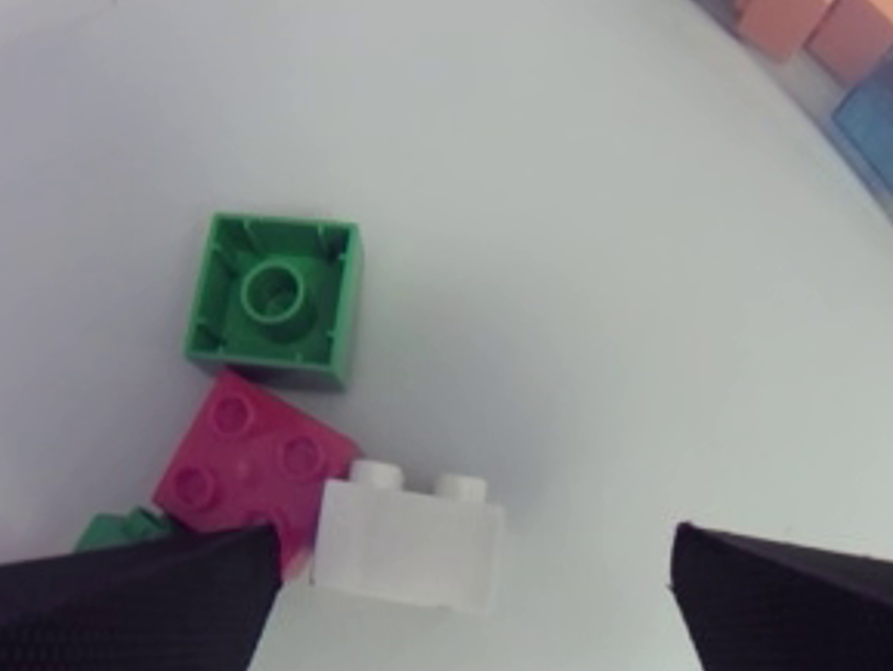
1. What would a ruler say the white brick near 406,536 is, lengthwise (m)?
0.031
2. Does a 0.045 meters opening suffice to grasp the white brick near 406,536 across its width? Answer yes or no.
yes
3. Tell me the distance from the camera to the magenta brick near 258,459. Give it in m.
0.130
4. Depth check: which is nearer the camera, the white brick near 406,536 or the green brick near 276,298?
white brick
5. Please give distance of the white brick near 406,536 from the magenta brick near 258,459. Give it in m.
0.035
